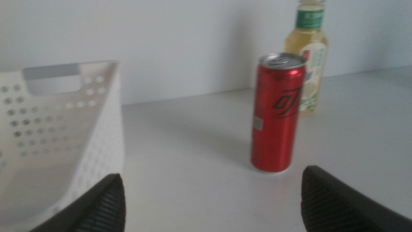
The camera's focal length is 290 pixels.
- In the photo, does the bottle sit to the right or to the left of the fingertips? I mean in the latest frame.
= right
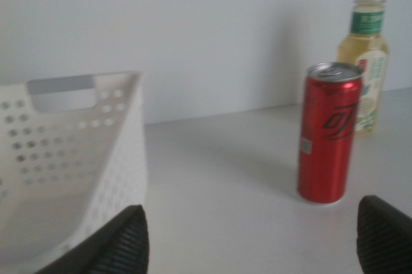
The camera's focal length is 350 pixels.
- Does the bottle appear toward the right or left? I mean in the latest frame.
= right
